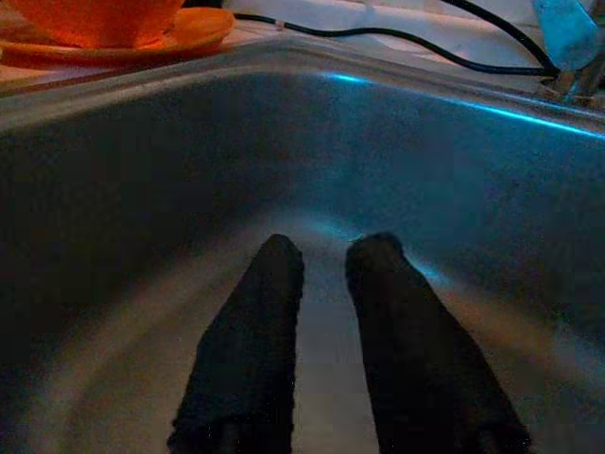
Comparing how far the spot at pixel (321, 235) and the spot at pixel (374, 287) are from the camera, the farther is the spot at pixel (321, 235).
The camera is separated from the spot at pixel (415, 329) by 6 cm.
The distance from the camera to the spot at pixel (164, 114) is 27 cm.
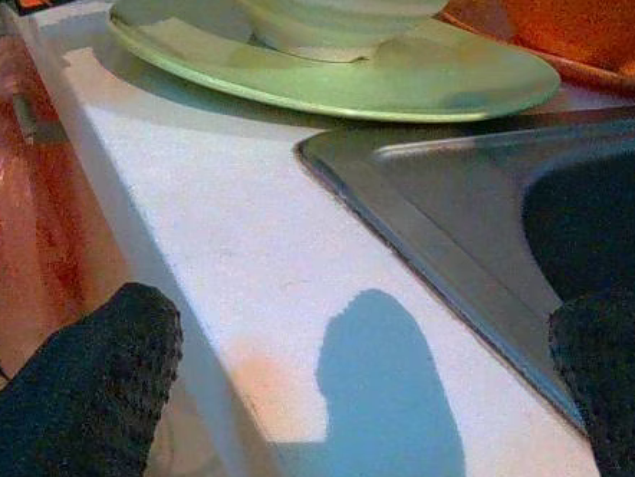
Comparing how far the spot at pixel (507, 128) and the spot at pixel (402, 236) are from the camera, the farther is the spot at pixel (507, 128).
The camera is separated from the spot at pixel (410, 357) by 14 cm.
The distance from the camera to the spot at pixel (565, 128) is 29 cm.
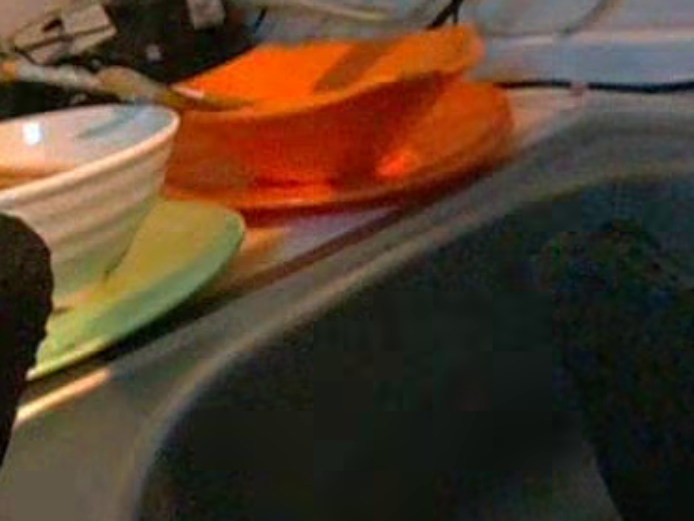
Comparing how far the spot at pixel (290, 56) and the spot at pixel (47, 439) are from the camera, the farther is the spot at pixel (290, 56).
The camera is separated from the spot at pixel (390, 284) by 32 cm.
The distance from the camera to the spot at pixel (452, 275) is 34 cm.
